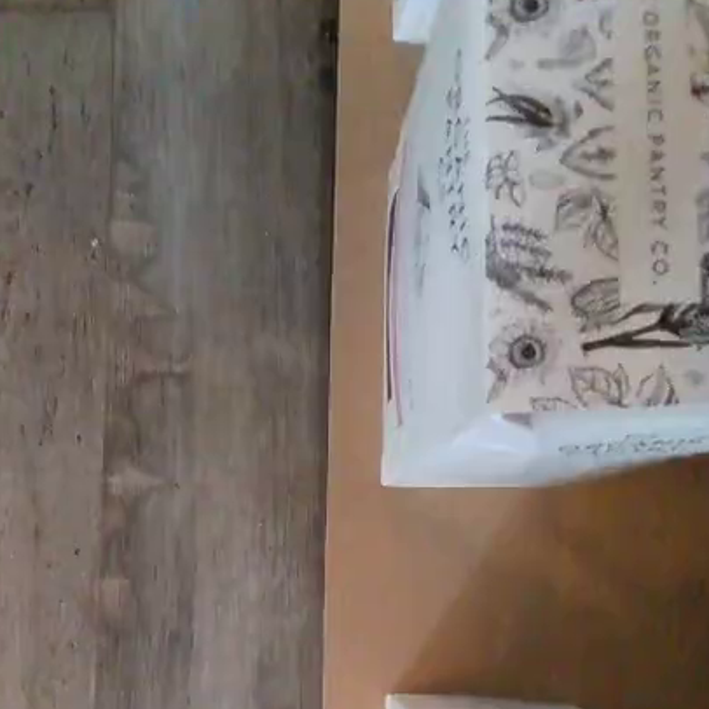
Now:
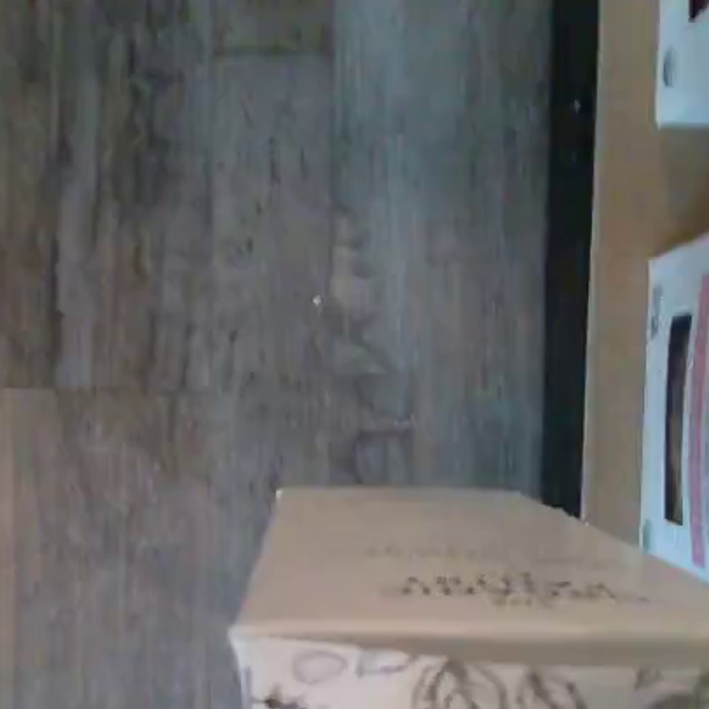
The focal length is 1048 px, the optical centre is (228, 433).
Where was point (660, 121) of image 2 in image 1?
[396, 37]
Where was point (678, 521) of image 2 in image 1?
[391, 396]
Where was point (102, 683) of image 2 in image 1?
out of view
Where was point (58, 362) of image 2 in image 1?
out of view
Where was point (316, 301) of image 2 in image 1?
[95, 243]
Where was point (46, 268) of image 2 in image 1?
out of view
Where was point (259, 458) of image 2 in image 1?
[31, 400]
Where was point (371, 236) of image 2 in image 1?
[149, 182]
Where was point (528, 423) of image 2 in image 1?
[307, 366]
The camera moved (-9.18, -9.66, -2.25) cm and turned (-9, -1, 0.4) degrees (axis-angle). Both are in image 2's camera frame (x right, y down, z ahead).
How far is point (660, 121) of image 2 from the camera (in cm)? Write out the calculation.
In image 1: (396, 37)
Lens distortion: small
Without the rotation = (396, 37) rotated by (9, 1, -0.4) degrees = (425, -168)
Parallax in y = -168 − 121 = -289 px
Pixels from centre = -168 − 433 = -601 px
Depth = (focal length × move down − pixels from centre × move ahead) ÷ parallax = (1048 × (-9.66) − (-601) × (-2.25)) ÷ (-289) = (-10123.68 − 1352.25) ÷ (-289) = -11475.93 ÷ (-289) = 39.7 cm
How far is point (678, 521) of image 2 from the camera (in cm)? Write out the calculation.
In image 1: (391, 396)
Lens distortion: small
Without the rotation = (391, 396) rotated by (9, 1, -0.4) degrees = (412, 227)
Parallax in y = 227 − 521 = -294 px
Pixels from centre = 227 − 433 = -206 px
Depth = (focal length × move down − pixels from centre × move ahead) ÷ parallax = (1048 × (-9.66) − (-206) × (-2.25)) ÷ (-294) = (-10123.68 − 463.5) ÷ (-294) = -10587.18 ÷ (-294) = 36.0 cm
